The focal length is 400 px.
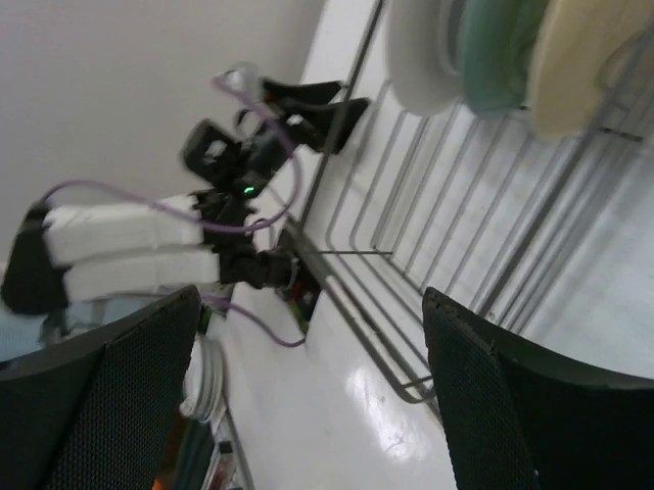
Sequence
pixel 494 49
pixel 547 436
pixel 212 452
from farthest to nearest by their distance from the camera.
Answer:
pixel 212 452
pixel 494 49
pixel 547 436

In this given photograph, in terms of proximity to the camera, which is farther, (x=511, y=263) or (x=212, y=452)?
(x=212, y=452)

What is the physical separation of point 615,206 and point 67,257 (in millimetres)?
568

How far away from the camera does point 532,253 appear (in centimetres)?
32.5

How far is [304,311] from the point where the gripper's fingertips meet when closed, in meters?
0.503

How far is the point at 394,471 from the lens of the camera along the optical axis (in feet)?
1.411

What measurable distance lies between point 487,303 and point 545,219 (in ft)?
0.273

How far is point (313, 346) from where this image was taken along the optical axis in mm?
612

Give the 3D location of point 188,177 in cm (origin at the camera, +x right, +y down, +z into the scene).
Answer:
(-29.4, -15.7, 84.7)

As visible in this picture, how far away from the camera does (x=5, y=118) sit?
2.226 ft

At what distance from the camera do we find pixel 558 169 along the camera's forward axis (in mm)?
314

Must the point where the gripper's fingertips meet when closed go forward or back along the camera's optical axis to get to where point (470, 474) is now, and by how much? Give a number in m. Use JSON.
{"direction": "back", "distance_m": 0.051}

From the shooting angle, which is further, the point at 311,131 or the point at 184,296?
the point at 311,131

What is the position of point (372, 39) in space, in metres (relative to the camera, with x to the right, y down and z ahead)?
(0.064, -0.302, 0.567)

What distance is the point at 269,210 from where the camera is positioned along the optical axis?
31.83 inches

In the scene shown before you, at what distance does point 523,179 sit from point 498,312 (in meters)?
0.117

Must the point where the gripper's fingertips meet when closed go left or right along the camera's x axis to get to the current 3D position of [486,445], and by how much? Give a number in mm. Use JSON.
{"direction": "right", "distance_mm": 42}

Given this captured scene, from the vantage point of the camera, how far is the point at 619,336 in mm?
265

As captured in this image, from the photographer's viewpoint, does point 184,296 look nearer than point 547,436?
No

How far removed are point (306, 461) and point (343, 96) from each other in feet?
1.765

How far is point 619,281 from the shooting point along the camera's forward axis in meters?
0.268

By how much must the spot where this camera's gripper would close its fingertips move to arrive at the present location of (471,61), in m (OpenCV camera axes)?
(0.103, -0.144, 0.117)

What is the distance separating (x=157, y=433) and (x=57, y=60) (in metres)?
0.784

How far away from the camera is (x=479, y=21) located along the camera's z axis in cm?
25.3

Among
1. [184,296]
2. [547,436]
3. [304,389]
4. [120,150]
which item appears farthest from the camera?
[120,150]

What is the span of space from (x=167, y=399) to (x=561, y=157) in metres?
0.325

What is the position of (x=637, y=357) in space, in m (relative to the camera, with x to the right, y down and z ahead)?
(0.200, 0.069, 0.255)
